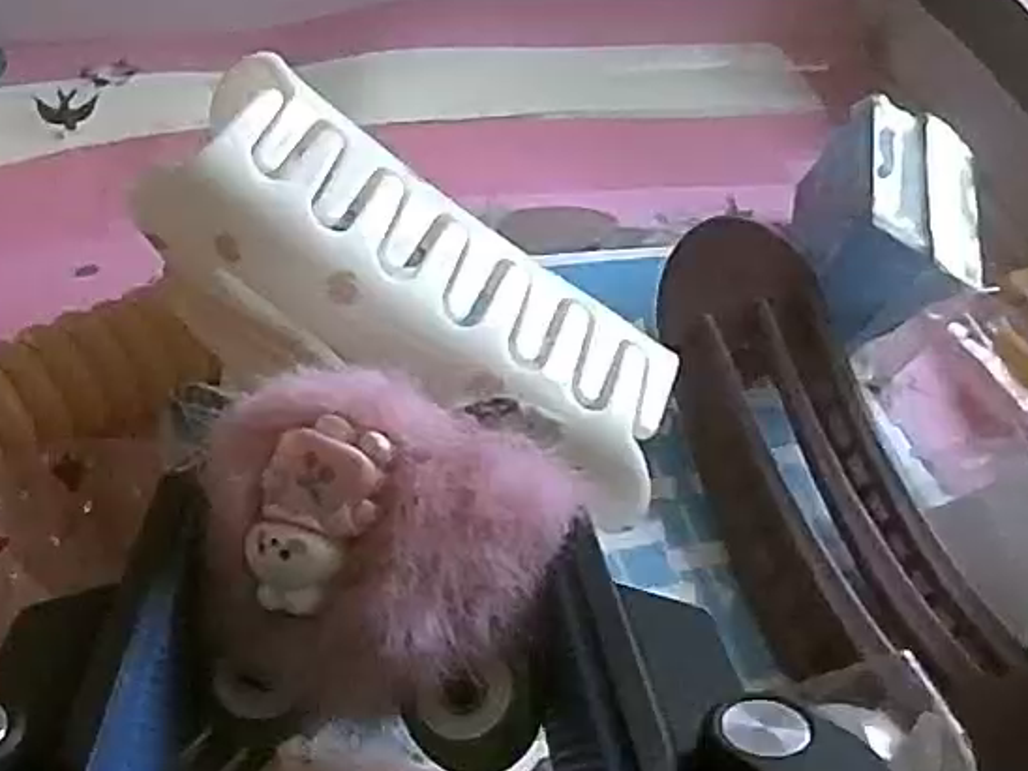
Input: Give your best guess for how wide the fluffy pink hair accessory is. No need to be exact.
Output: 3 centimeters
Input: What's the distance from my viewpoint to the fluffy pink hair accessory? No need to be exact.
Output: 10 centimeters
